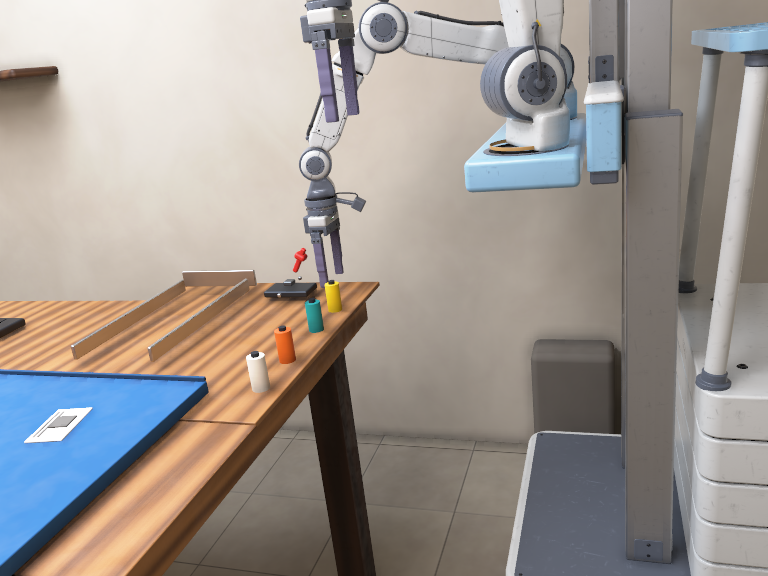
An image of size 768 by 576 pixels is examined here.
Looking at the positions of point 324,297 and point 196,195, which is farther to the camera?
point 196,195

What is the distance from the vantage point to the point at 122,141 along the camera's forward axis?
2152 millimetres

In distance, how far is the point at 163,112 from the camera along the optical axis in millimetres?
2077

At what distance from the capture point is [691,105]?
166.7 centimetres

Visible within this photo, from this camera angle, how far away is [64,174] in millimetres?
2257

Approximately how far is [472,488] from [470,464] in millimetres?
118

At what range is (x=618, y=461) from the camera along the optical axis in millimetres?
1602

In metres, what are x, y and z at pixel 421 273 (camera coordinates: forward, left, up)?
(2.016, -0.109, 0.042)

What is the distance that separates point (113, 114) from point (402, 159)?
925mm

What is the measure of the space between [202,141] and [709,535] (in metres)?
1.66

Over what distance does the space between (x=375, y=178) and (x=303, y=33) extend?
38.82 inches

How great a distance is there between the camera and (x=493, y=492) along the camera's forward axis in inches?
74.93

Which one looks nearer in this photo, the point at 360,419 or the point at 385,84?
the point at 385,84

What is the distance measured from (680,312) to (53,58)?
192.1 cm

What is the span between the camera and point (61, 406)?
1.04 meters

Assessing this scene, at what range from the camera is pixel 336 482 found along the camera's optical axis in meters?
1.47

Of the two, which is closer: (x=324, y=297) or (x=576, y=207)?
(x=324, y=297)

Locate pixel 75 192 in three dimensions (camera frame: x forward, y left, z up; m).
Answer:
(2.269, 1.011, 0.313)

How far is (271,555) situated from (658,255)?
48.14 inches

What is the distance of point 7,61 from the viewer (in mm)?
2172

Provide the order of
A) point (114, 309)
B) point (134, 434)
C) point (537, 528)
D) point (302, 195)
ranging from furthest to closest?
point (302, 195) → point (114, 309) → point (537, 528) → point (134, 434)

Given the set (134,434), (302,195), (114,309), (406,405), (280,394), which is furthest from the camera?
(406,405)

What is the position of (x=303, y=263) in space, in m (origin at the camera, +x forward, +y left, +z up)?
(2.117, 0.246, 0.075)
